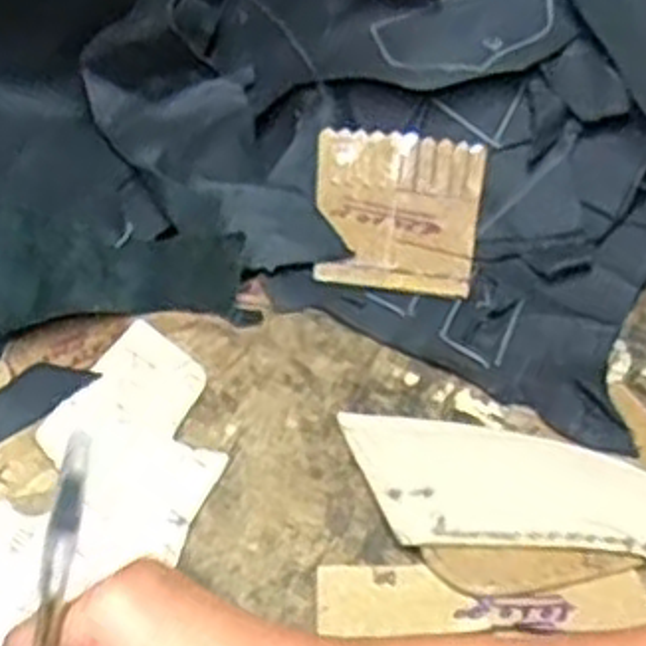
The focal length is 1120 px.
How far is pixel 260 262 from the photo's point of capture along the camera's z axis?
21.98 inches

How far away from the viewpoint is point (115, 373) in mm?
510

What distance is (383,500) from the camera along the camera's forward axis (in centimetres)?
47.9

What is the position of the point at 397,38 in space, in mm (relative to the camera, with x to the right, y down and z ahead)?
(39, -150, 594)

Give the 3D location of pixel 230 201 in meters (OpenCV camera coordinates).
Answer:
(-0.047, -0.062, 0.565)

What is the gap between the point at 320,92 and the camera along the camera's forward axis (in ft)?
1.983

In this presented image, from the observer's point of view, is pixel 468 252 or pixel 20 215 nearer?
pixel 20 215

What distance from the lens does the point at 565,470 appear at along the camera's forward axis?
1.626 ft

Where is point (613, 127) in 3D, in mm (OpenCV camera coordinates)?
(149, -101, 591)

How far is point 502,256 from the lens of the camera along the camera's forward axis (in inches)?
22.85

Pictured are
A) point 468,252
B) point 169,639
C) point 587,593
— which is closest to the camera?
point 169,639

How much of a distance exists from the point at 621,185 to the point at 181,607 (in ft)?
1.181

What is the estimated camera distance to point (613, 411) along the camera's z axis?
1.709ft

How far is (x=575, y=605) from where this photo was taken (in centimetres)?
45.4

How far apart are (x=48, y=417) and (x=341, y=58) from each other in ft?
0.832

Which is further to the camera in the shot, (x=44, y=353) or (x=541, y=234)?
(x=541, y=234)

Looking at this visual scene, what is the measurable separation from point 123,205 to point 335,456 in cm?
17.1

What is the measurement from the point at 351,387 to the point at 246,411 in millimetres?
52

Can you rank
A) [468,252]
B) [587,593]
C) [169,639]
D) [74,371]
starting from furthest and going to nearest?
[468,252] → [74,371] → [587,593] → [169,639]

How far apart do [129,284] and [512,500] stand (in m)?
0.203

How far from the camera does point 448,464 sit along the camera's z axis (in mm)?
490

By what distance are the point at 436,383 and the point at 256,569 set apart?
133 millimetres

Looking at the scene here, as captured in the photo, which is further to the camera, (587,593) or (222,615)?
(587,593)
